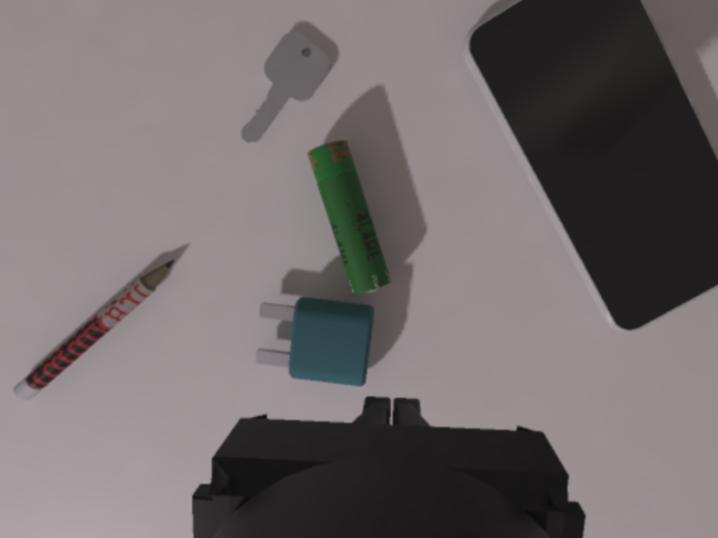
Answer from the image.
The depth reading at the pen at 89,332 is 25 cm.
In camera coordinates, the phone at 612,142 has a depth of 22 cm.
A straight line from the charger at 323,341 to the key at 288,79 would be 12 cm long.
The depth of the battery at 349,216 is 22 cm.
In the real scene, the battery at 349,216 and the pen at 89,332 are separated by 13 cm, point to point.
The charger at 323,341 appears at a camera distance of 23 cm.
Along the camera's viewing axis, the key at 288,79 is 23 cm out.
